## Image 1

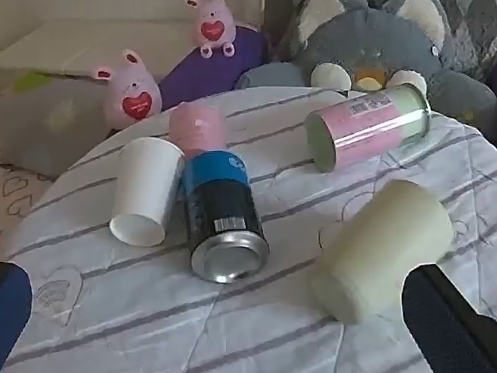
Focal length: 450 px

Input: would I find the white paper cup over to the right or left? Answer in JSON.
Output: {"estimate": "left"}
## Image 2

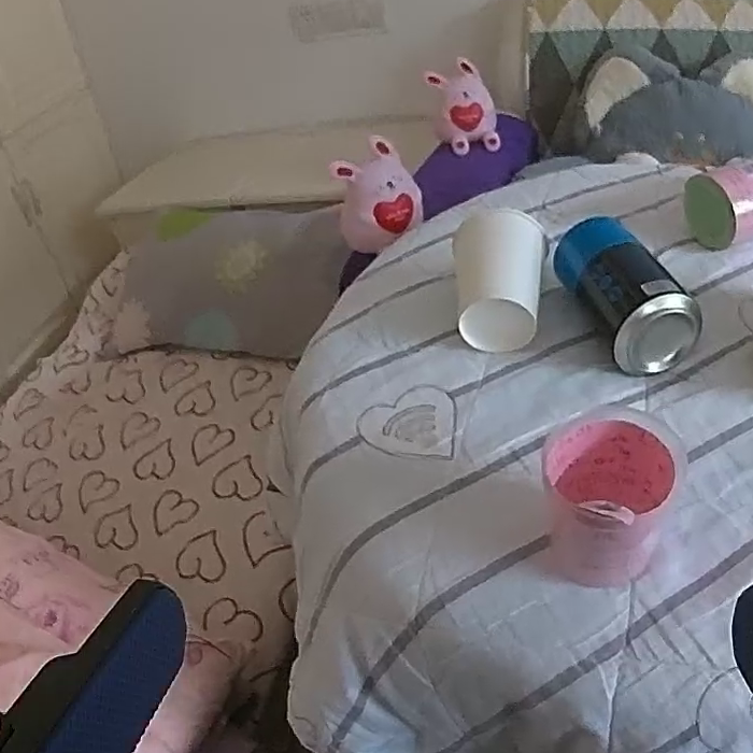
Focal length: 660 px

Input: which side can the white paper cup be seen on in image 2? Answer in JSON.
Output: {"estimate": "right"}
